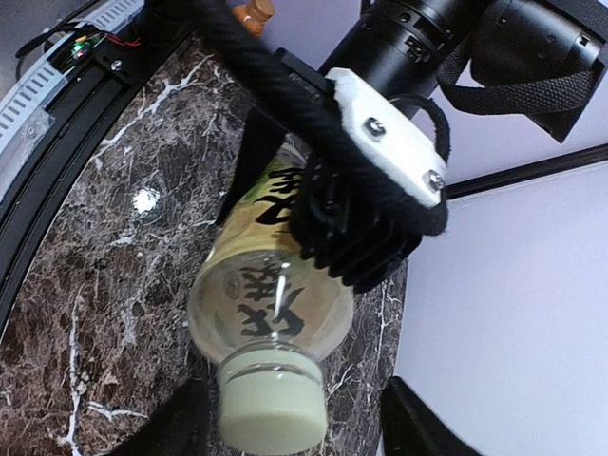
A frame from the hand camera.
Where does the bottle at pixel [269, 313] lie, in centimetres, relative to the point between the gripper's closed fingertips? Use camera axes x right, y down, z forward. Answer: (-0.8, -2.7, -0.1)
